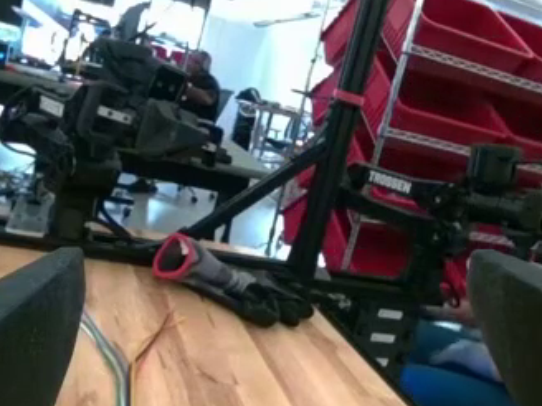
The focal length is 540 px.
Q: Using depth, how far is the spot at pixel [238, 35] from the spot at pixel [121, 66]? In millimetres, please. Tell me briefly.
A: Best guess: 4196 mm.
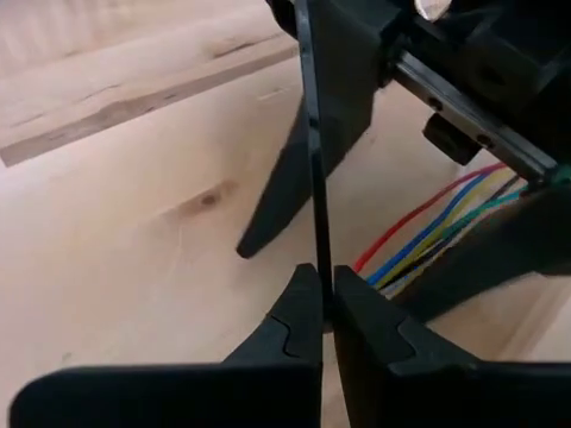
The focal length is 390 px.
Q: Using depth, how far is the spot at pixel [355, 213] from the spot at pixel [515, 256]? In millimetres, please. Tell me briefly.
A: Best guess: 72 mm.
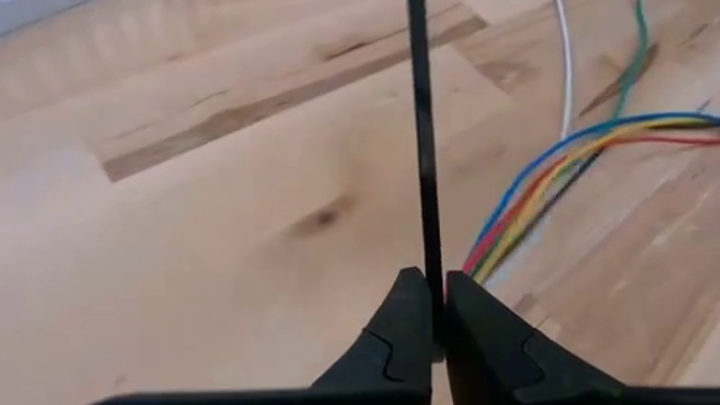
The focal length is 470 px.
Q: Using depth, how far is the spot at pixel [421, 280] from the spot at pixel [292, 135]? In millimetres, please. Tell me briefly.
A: Best guess: 113 mm.
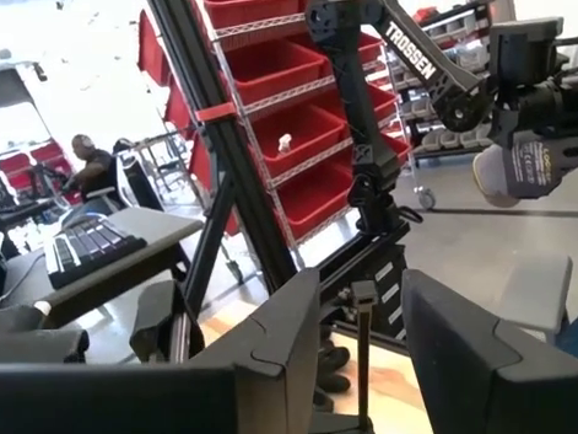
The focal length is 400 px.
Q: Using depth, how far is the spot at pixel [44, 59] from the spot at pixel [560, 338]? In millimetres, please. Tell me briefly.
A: Best guess: 3961 mm.
